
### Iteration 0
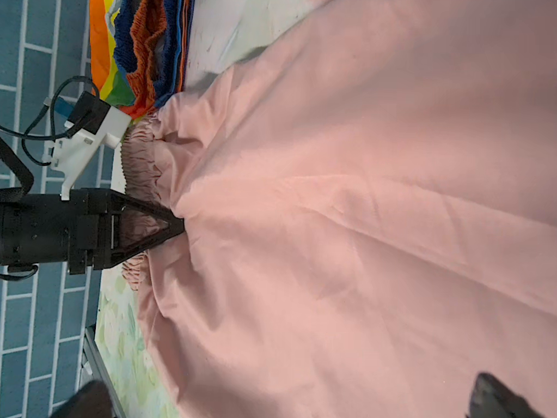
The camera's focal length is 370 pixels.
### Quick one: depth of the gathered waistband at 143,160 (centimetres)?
approximately 33.5 cm

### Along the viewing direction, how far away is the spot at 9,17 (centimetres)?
approximately 52.3 cm


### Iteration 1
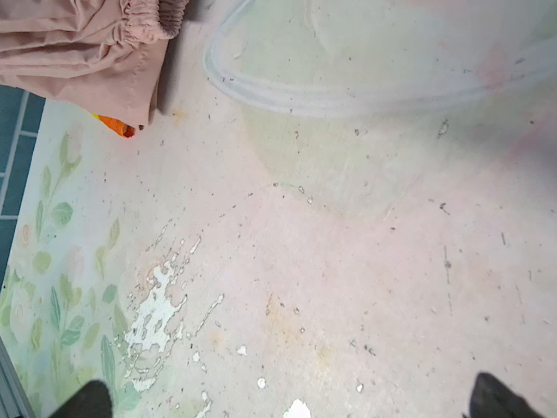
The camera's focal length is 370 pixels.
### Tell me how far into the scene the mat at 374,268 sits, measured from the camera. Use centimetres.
approximately 20.3 cm

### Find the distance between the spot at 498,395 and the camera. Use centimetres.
approximately 8.5 cm

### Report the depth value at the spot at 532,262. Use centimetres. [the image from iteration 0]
approximately 14.6 cm

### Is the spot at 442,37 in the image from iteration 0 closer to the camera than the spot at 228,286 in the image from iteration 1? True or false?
true

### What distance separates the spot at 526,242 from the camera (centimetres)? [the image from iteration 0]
approximately 14.8 cm

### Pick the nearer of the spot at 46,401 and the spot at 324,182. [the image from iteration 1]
the spot at 324,182

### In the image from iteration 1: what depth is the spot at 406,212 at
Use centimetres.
approximately 19.3 cm

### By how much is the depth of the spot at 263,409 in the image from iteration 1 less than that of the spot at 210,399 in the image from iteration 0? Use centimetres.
4.9 cm

